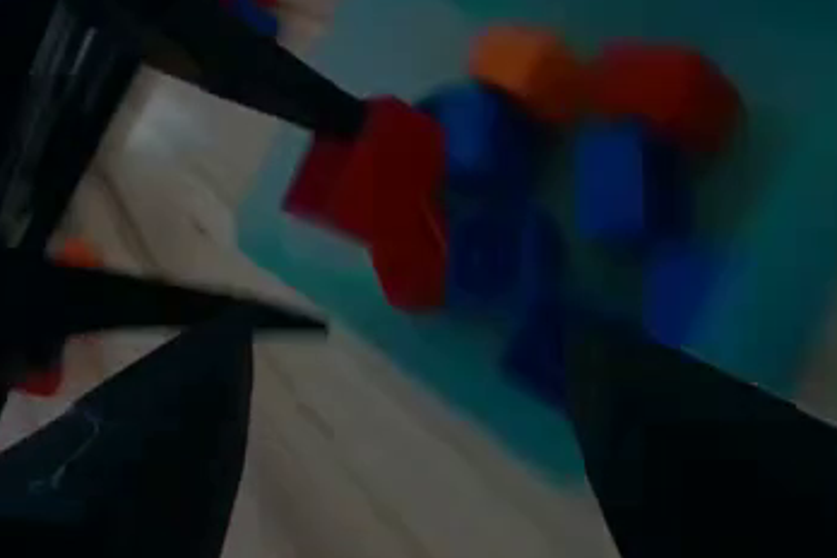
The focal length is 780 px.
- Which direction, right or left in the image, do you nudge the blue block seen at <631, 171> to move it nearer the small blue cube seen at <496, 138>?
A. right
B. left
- B
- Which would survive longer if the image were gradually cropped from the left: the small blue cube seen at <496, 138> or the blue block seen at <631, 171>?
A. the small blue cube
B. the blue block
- B
